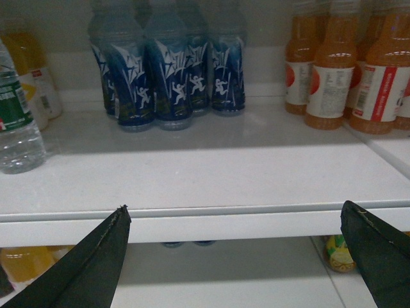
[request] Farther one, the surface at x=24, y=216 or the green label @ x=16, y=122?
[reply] the green label @ x=16, y=122
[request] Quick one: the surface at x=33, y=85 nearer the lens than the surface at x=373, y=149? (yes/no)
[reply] no
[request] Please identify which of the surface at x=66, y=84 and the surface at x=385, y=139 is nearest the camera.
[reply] the surface at x=385, y=139
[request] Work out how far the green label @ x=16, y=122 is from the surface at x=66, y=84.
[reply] 10.0 in
